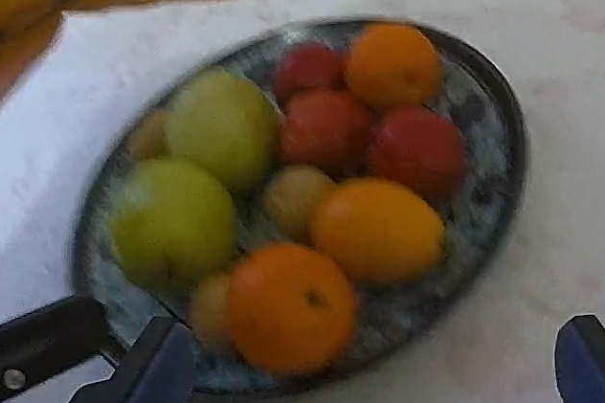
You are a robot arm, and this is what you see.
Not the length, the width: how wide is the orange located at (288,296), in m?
I'd put it at 0.034 metres.
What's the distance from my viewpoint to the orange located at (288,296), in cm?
The orange located at (288,296) sits about 14.4 centimetres away.
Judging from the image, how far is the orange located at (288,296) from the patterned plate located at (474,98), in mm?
The distance is about 107 millimetres.
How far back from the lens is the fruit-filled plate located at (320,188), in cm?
Approximately 18.5 centimetres.
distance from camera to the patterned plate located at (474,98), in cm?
That's 21.3 centimetres.
